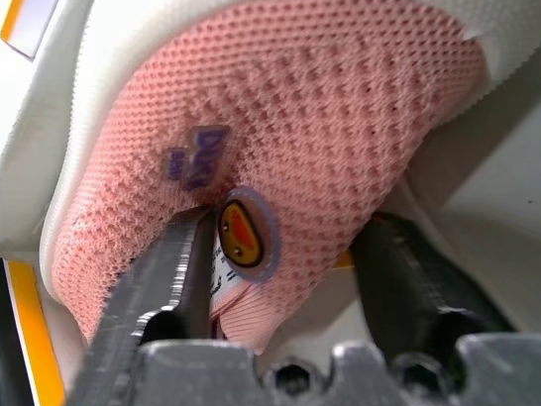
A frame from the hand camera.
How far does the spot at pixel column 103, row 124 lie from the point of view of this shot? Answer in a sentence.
The depth is 7.6 cm.
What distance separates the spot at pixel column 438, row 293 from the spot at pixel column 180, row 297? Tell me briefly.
Approximately 4.2 cm.
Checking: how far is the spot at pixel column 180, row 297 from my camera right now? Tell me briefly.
Around 6.2 cm.
